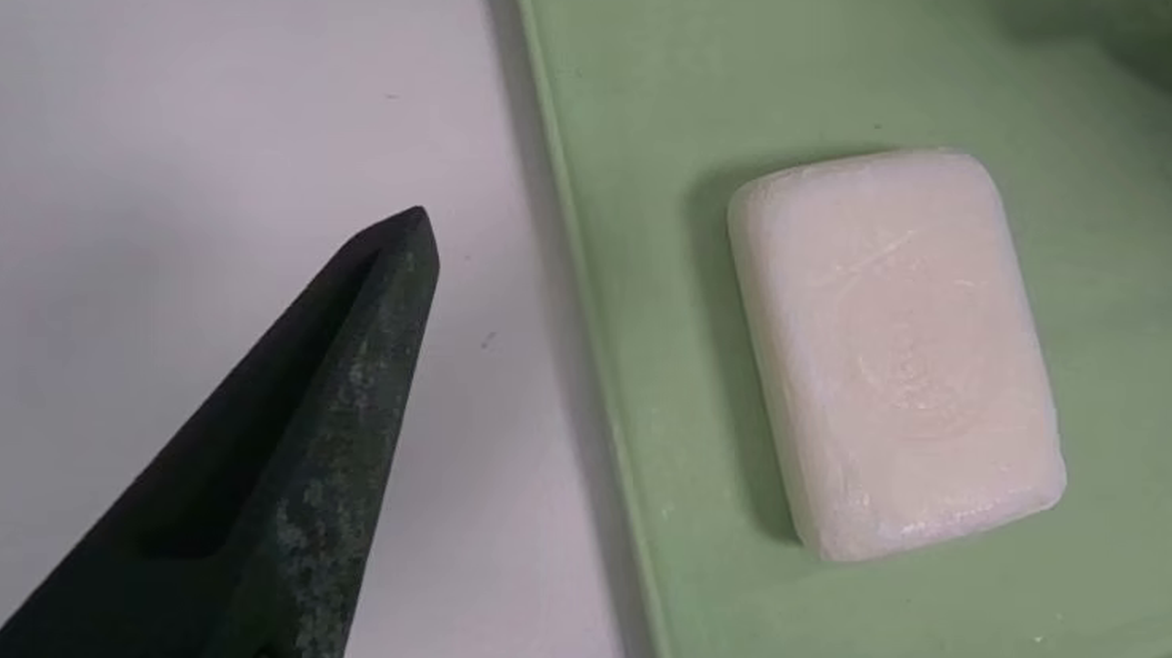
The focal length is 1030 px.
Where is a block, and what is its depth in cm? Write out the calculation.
Pixel: (902, 348)
Edges: (852, 156), (942, 540)
Apparent size = sqrt((942 - 852)^2 + (540 - 156)^2) = 394 px
Real size ≈ 8.5 cm
Depth = focal length * real size / apparent size = 1030 * 8.5 / 394 = 22.2 cm
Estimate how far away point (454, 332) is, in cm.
23.3
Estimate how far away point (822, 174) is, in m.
0.227
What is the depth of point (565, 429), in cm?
23.4
